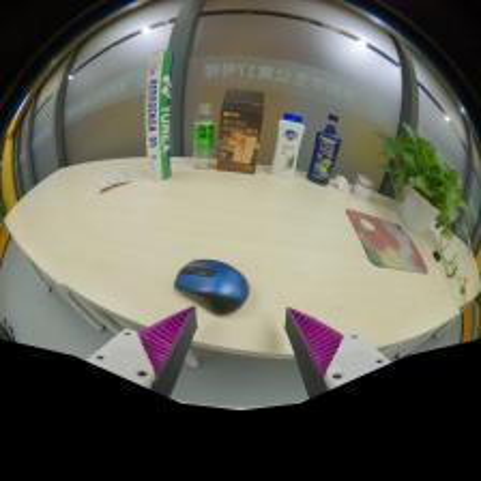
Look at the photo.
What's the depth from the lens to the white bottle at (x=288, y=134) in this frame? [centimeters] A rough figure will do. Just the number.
46
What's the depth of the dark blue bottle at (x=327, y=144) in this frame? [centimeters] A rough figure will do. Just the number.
46
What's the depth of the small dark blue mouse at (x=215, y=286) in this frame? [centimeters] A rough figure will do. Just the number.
20
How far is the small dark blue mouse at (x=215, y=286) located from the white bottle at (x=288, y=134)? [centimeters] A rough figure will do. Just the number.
46
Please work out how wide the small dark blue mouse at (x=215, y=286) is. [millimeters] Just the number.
53
